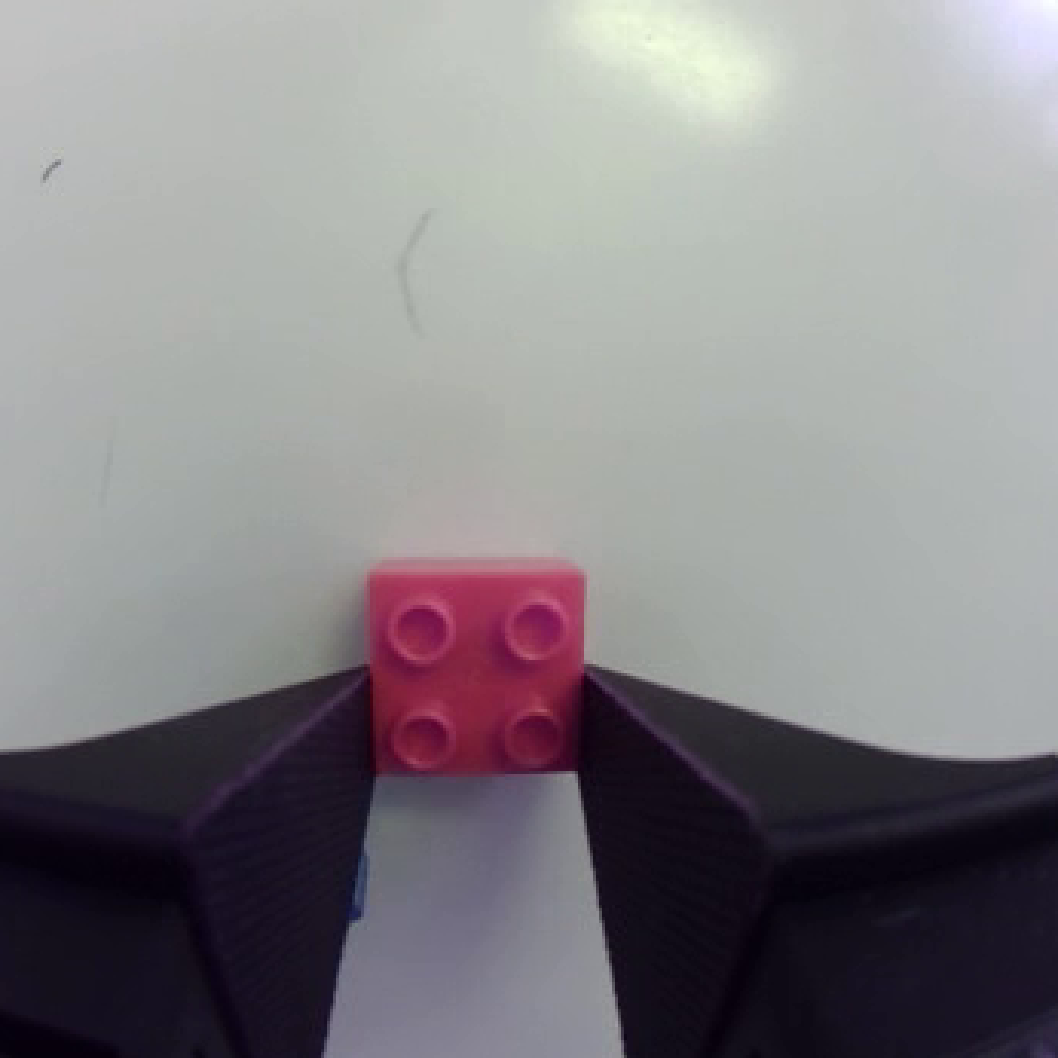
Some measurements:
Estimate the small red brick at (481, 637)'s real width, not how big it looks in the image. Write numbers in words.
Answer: three centimetres
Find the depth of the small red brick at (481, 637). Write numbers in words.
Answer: ten centimetres
